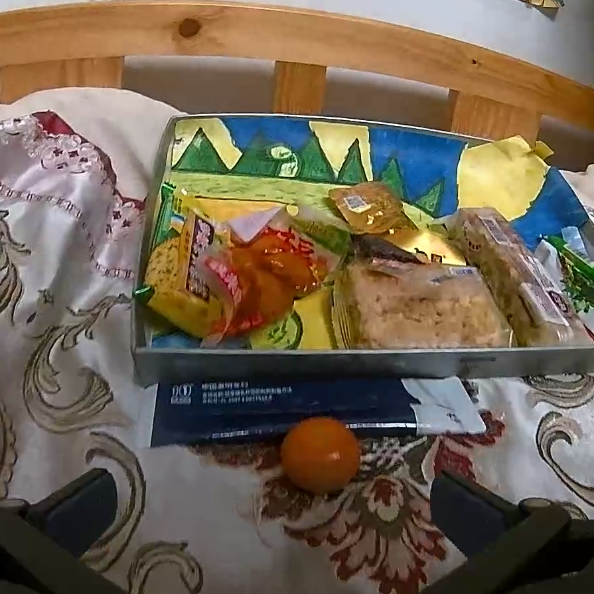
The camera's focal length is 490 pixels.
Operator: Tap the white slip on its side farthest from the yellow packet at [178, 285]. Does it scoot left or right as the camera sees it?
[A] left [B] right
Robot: A
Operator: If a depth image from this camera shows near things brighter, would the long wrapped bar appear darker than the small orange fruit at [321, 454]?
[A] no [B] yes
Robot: B
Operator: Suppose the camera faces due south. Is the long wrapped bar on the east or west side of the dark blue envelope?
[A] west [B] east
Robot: A
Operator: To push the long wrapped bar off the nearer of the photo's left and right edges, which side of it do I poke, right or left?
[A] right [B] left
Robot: B
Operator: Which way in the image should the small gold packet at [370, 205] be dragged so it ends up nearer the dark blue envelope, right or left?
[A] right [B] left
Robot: B
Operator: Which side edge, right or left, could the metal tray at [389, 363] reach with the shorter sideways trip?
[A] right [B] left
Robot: A
